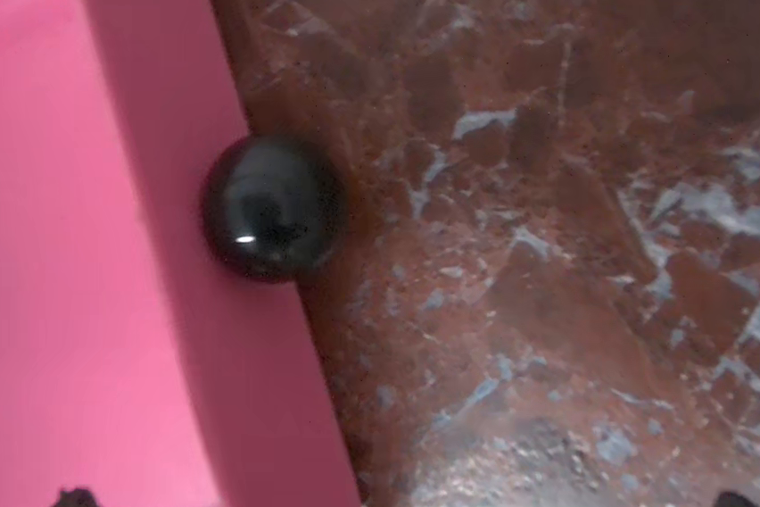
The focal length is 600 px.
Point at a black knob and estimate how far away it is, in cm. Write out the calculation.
Location: (270, 194)
Endpoints: (202, 208), (344, 208)
Span in pixels = 344 - 202 = 142 px
Actual span ≈ 2.9 cm
Depth = focal length · actual span / span in pixels = 600 · 2.9 / 142 = 12.3 cm
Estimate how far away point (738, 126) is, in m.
0.124
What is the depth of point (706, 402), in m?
0.128
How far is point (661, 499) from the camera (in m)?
0.132
